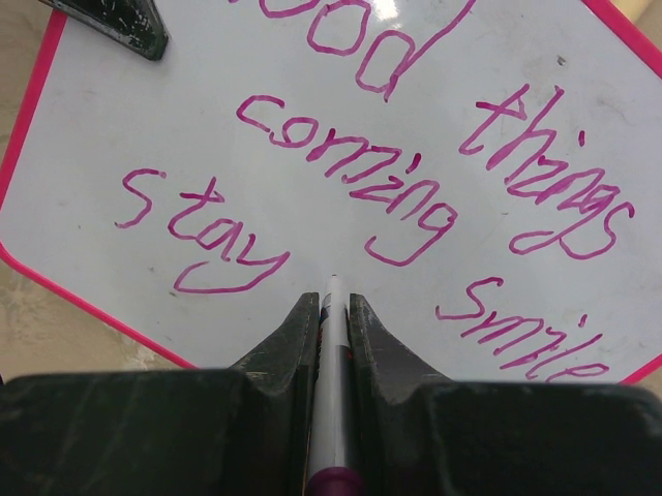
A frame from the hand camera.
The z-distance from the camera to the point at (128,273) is 220 mm.
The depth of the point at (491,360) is 208 mm.
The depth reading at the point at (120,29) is 159 mm.
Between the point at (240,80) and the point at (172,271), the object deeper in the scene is the point at (172,271).
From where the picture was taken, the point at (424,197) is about 180 mm away.
